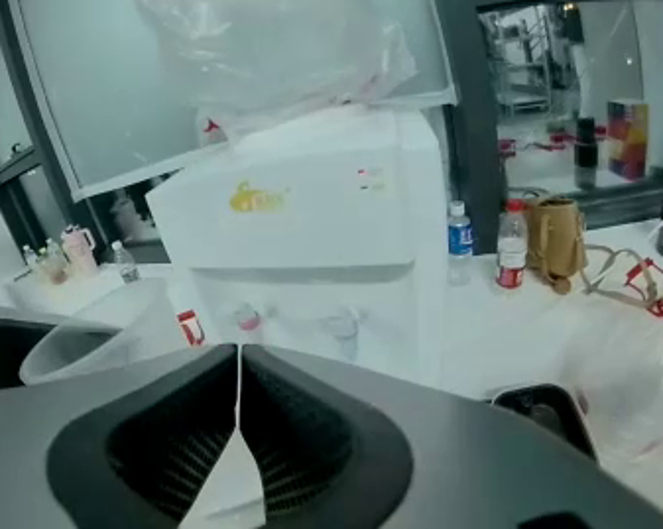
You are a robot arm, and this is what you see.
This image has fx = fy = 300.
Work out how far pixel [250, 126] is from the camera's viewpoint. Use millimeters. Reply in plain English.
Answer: From where the picture was taken, pixel [250, 126] is about 281 millimeters away.
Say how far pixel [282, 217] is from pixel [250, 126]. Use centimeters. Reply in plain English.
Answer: The estimated distance from pixel [250, 126] to pixel [282, 217] is 11.5 centimeters.
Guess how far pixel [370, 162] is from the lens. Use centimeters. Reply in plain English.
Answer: In camera coordinates, pixel [370, 162] has a depth of 21.5 centimeters.
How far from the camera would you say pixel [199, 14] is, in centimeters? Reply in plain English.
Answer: From the lens, pixel [199, 14] is about 18.8 centimeters away.
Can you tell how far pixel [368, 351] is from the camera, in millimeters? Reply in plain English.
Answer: The camera sees pixel [368, 351] at a depth of 377 millimeters.
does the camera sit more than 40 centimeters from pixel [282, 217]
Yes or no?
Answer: no
